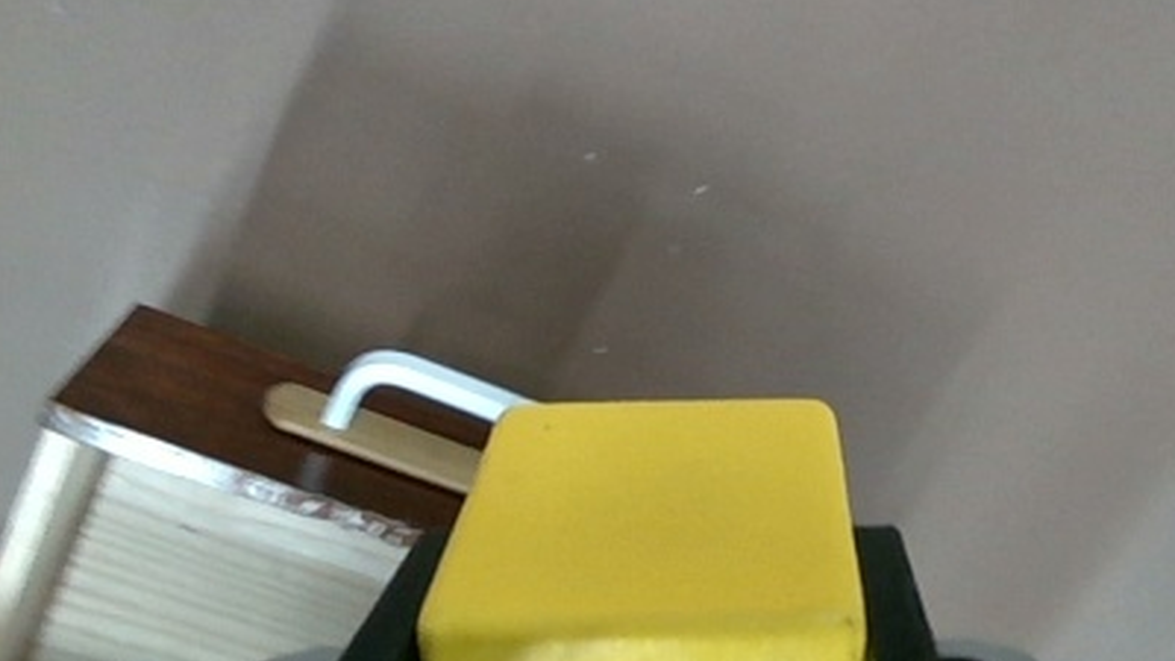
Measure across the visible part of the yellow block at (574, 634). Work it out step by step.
True size ≈ 4.9 cm
Opposite edges: (418, 634), (862, 634)
Apparent size = 862 − 418 = 444 px
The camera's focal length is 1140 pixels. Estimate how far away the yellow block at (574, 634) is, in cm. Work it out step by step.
Depth = focal length × true size / apparent size = 1140 × 4.9 / 444 = 12.6 cm
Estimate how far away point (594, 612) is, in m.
0.125
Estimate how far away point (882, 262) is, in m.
0.569
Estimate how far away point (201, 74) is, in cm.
49.9
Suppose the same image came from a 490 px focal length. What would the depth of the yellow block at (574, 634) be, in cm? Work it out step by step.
Depth = focal length × true size / apparent size = 490 × 4.9 / 444 = 5.4 cm
